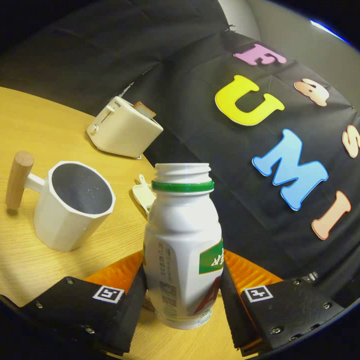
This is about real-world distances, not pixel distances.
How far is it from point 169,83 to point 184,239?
1026 mm

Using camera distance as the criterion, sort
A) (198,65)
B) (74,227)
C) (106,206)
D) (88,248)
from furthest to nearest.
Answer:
(198,65) → (88,248) → (106,206) → (74,227)

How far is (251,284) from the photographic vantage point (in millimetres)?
74

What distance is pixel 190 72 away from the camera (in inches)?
31.12

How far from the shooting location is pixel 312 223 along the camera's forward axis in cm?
56.4

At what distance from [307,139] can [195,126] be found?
22.46 inches

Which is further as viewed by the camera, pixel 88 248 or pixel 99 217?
pixel 88 248

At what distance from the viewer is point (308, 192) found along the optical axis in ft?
1.920

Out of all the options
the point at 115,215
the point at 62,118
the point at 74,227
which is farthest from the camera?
the point at 62,118

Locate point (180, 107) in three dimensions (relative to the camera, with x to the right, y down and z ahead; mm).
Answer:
(1, -441, 794)

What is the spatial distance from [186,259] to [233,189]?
2.148 ft

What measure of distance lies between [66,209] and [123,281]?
7.5 cm

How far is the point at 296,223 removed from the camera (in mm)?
593

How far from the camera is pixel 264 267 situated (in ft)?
2.043

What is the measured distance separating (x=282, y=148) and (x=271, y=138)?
0.072 m

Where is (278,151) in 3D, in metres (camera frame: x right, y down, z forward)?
(0.441, -0.152, 0.641)

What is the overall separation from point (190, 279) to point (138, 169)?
52.7 cm

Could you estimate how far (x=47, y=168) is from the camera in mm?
241

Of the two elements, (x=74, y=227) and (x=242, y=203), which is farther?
(x=242, y=203)

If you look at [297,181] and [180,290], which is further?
[297,181]

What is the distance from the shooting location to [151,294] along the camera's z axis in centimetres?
10.0

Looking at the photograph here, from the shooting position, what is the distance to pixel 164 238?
87 mm

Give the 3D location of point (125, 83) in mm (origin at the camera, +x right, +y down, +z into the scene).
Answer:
(-363, -733, 864)
